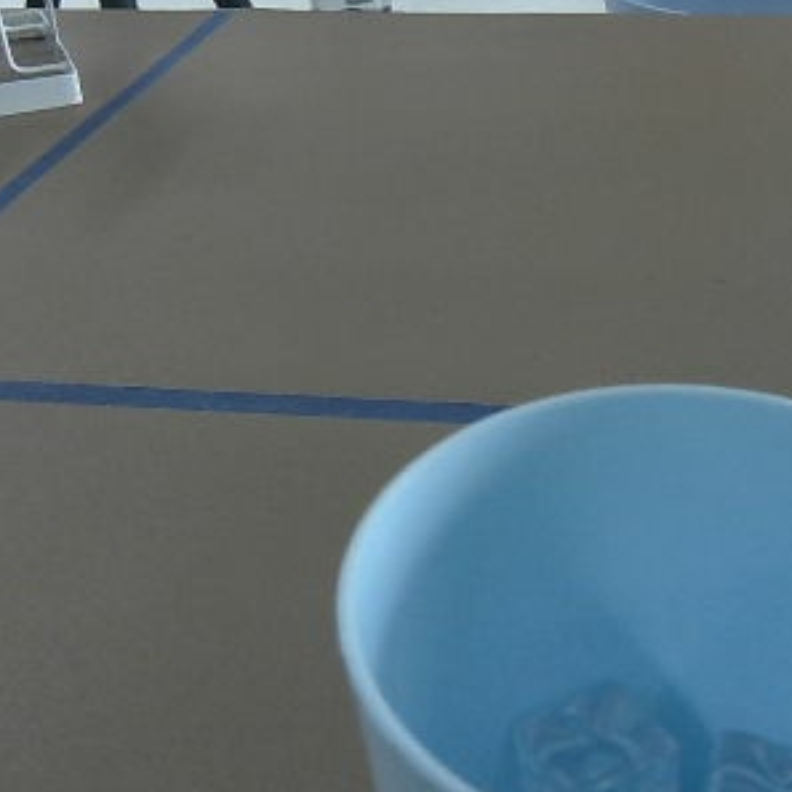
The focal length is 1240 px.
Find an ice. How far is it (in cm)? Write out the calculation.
Position in the image: (596, 756)
Opposite edges: (521, 787), (677, 765)
Span in the image = √((677 - 521)² + (787 - 765)²) = 158 px
Actual span ≈ 2.2 cm
Depth = focal length · actual span / span in the image = 1240 · 2.2 / 158 = 17.3 cm
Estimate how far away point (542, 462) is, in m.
0.156
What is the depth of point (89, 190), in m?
0.468
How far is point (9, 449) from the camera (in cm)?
31.5
